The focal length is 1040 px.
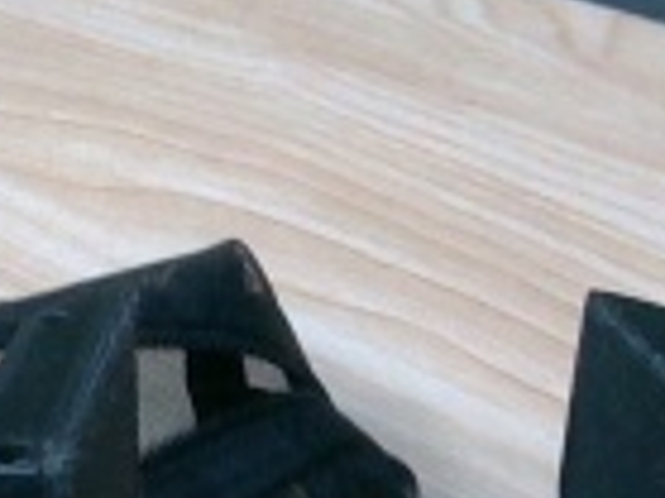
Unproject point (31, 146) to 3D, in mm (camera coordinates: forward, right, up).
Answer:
(281, -82, 28)

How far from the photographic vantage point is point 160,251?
0.252 m

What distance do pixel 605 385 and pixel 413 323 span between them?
13.8 cm

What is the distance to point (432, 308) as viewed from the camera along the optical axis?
238 millimetres

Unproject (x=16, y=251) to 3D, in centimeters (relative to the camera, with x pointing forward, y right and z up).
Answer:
(25.3, -7.8, -0.1)

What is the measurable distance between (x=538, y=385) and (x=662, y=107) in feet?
0.330

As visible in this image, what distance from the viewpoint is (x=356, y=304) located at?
0.783 feet

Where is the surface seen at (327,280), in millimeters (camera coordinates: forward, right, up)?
(244, -2, -8)

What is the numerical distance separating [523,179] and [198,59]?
10.2 cm

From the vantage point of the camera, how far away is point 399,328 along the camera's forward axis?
23.4 centimetres

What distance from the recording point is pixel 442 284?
9.56 inches

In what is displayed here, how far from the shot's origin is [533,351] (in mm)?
228

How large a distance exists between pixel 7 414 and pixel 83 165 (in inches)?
8.21

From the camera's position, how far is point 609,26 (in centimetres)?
31.1

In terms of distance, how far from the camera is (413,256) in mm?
250

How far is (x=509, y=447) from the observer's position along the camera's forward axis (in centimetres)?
21.2
